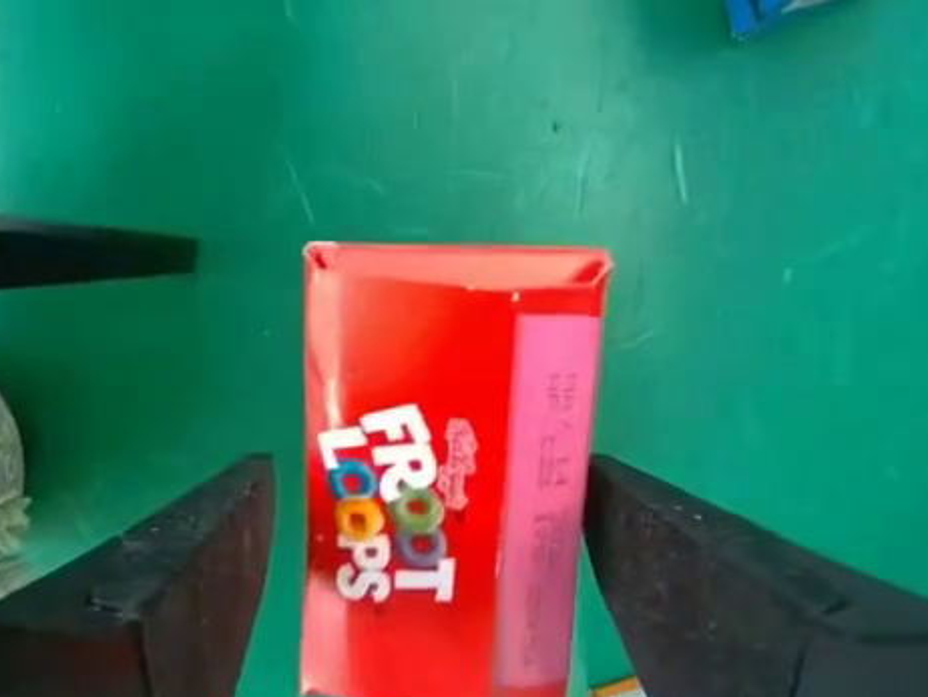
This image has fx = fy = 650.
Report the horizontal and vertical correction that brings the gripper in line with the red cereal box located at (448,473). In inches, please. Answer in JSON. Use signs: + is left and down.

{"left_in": -0.1, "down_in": -0.3}

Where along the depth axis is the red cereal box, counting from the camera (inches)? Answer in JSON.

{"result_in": 3.8}

